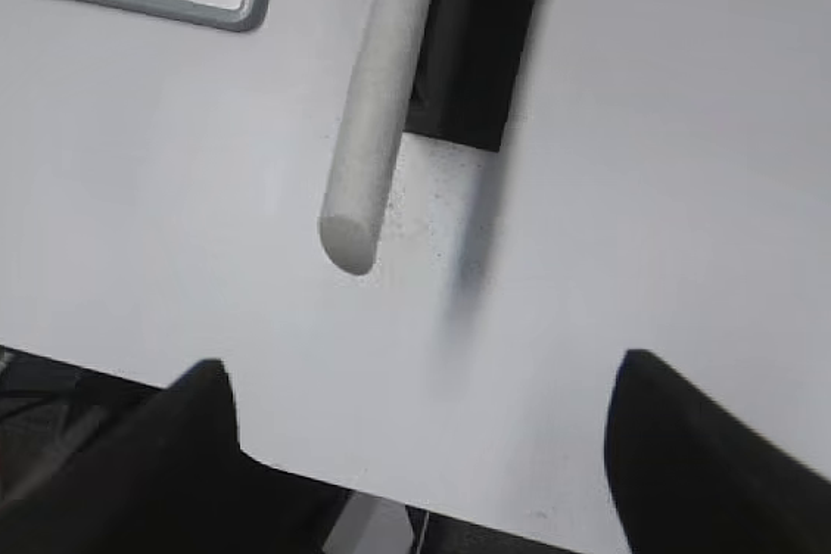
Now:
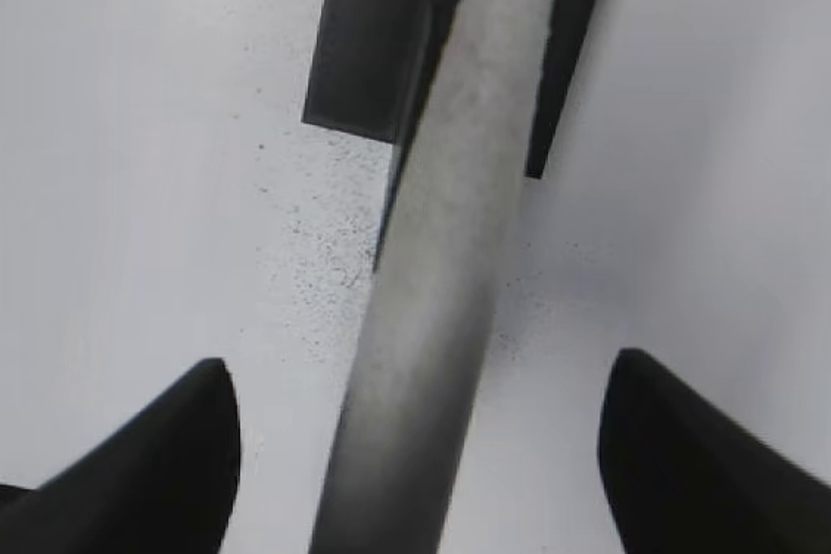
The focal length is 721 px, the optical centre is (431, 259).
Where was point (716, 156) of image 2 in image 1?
[612, 137]
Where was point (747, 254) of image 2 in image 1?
[644, 202]
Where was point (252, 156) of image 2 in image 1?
[323, 145]
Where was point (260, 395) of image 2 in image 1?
[315, 311]
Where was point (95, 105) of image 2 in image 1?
[235, 117]
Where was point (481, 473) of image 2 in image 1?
[471, 377]
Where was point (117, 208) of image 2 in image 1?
[239, 179]
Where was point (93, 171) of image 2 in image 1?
[228, 157]
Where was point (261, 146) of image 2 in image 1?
[328, 139]
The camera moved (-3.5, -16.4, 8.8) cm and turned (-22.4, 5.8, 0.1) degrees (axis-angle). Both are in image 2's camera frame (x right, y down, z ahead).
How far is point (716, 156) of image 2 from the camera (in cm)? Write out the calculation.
Match in image 1: (612, 137)
Lens distortion: small
With the camera's turn undone = (612, 137) rotated by (22.4, -5.8, -0.1) degrees = (557, -185)
Shift in y = -185 - 156 = -341 px
Pixels from centre = -185 - 259 = -444 px
Depth = (focal length · move down - pixels from centre · move ahead) / shift = (721 · (-16.4) - (-444) · 8.8) / (-341) = (-11824.4 - (-3907.2)) / (-341) = -7917.2 / (-341) = 23.2 cm
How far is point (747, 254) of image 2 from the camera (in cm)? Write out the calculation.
Match in image 1: (644, 202)
Lens distortion: small
With the camera's turn undone = (644, 202) rotated by (22.4, -5.8, -0.1) degrees = (585, -102)
Shift in y = -102 - 254 = -356 px
Pixels from centre = -102 - 259 = -361 px
Depth = (focal length · move down - pixels from centre · move ahead) / shift = (721 · (-16.4) - (-361) · 8.8) / (-356) = (-11824.4 - (-3176.8)) / (-356) = -8647.6 / (-356) = 24.3 cm
